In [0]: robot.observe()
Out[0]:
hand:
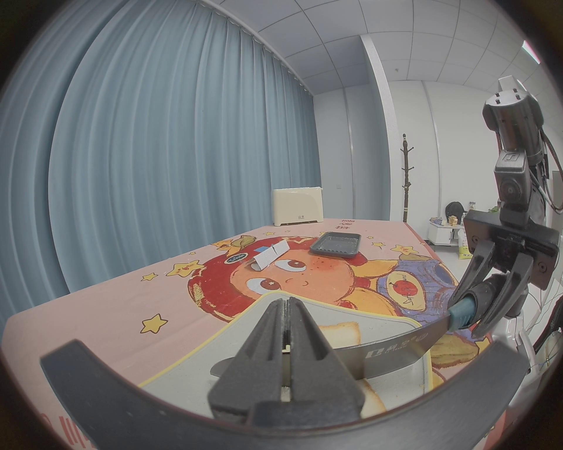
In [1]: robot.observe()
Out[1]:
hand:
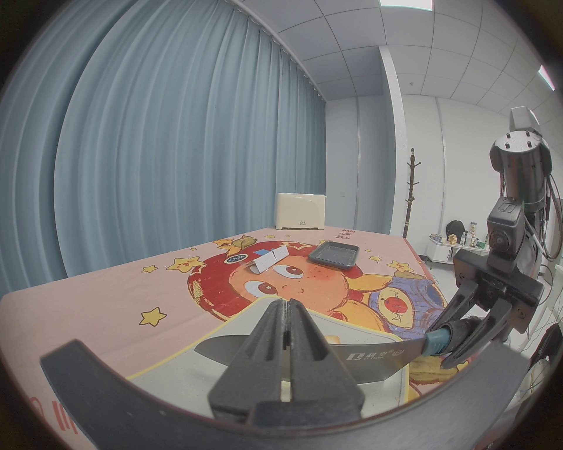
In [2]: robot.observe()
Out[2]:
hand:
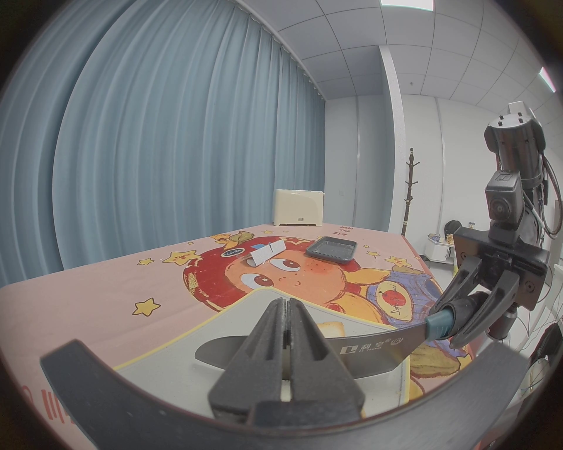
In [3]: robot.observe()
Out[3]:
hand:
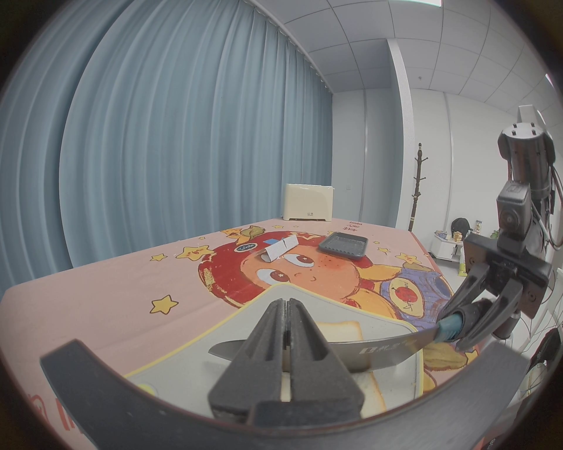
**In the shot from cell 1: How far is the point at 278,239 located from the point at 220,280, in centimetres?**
29.3 cm

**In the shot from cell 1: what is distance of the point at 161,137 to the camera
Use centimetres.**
62.8 cm

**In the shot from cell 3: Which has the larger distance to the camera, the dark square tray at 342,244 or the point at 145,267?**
The dark square tray at 342,244

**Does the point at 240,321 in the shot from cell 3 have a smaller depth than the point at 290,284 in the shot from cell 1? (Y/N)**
Y

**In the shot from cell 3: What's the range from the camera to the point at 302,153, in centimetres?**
177.3 cm

